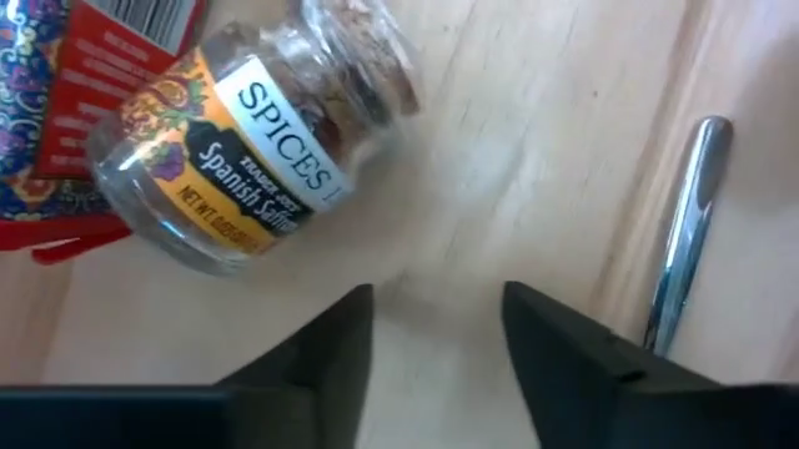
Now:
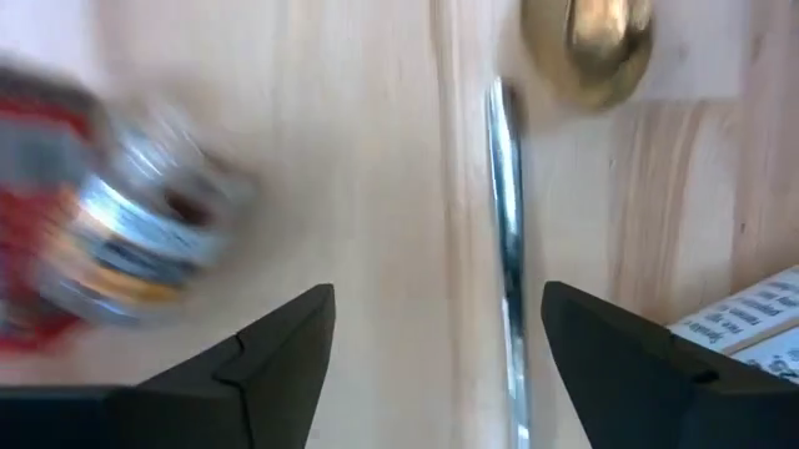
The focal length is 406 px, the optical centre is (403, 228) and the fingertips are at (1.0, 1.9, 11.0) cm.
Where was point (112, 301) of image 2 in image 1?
[181, 219]
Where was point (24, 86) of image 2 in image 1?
out of view
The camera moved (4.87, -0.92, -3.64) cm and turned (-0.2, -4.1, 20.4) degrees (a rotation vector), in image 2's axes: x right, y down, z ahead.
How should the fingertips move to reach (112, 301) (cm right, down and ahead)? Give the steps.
In image 1: (181, 219)
Lens distortion: small
With the camera's turn undone = (181, 219) rotated by (0.2, 4.1, -20.4) degrees = (227, 288)
Parallax in x = 227 - 112 = 115 px
Pixels from centre = 227 - 403 = -176 px
Depth = (focal length * move right - pixels from centre * move ahead) / parallax = (406 * 4.87 - (-176) * (-3.64)) / 115 = (1977.22 - 640.64) / 115 = 1336.58 / 115 = 11.6 cm
Right of the camera = (x - centre x) * depth / focal length = (112 - 403) * 11.6 / 406 = -8.3 cm
Down from the camera = (y - centre y) * depth / focal length = (301 - 228) * 11.6 / 406 = 2.1 cm
Offset = (right, down, depth) - fingertips = (-8.3, 2.1, 11.6) - (1.0, 1.9, 11.0) = (-9.3, 0.2, 0.6) cm
If I closed now, would that point be between the fingertips? no
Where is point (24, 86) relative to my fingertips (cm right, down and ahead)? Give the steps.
In image 1: out of view, so can't triangulate
Estimated depth ≈ 11.2 cm
Right of the camera ≈ -10.6 cm
Down from the camera ≈ -4.0 cm
Offset = (right, down, depth) - fingertips = (-10.6, -4.0, 11.2) - (1.0, 1.9, 11.0) = (-11.6, -5.9, 0.2) cm
If I closed now, would that point be between the fingertips? no
